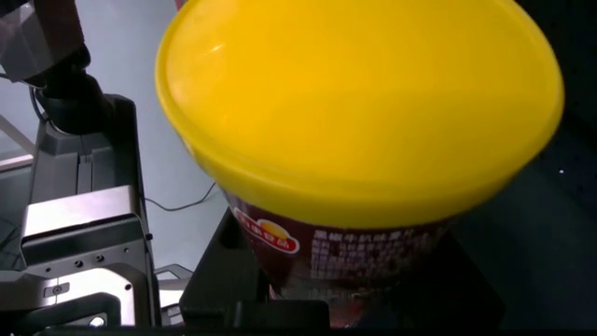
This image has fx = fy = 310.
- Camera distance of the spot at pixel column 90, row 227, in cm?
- 41.9cm
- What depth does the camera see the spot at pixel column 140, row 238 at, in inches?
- 17.3in
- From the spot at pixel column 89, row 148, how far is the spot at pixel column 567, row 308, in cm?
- 63.2cm
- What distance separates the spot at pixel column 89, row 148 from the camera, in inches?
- 19.3in
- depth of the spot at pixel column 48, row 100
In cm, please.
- 44.6cm
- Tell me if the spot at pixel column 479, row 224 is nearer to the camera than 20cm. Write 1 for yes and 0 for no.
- 0
